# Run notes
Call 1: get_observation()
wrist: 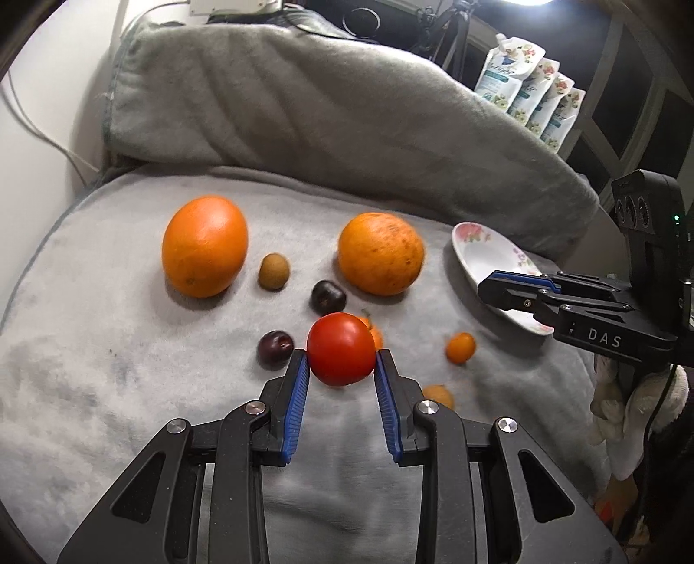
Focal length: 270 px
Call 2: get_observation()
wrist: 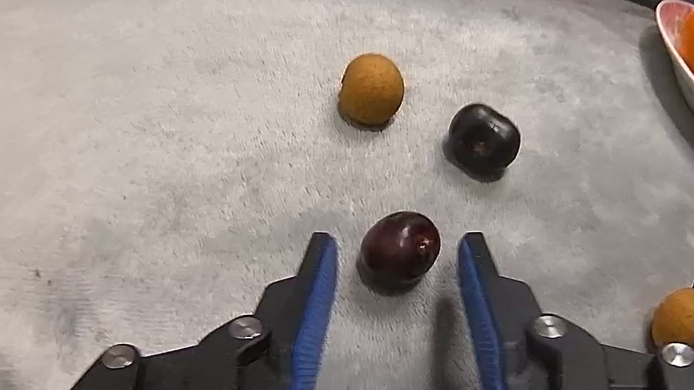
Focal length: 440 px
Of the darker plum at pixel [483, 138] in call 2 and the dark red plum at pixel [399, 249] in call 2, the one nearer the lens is the dark red plum.
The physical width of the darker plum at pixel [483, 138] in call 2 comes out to 1.0 in.
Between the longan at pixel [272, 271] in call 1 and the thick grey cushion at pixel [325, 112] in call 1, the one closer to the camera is the longan.
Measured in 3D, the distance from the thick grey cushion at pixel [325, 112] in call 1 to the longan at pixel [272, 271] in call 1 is 7.1 in.
